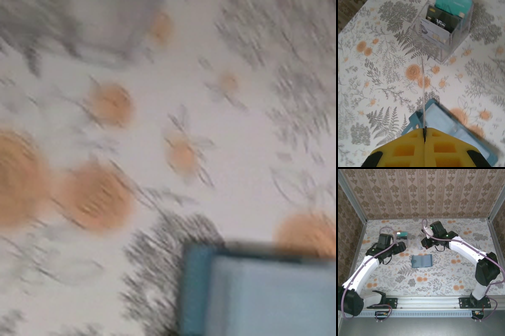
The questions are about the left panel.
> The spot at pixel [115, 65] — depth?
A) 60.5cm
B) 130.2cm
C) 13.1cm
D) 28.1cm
D
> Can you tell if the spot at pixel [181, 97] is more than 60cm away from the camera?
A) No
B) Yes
A
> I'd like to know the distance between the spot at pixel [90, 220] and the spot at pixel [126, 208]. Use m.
0.016m
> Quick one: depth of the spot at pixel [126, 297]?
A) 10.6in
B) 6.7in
A
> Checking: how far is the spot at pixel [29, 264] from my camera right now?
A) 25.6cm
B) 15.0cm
A
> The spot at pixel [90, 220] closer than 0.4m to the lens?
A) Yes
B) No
A
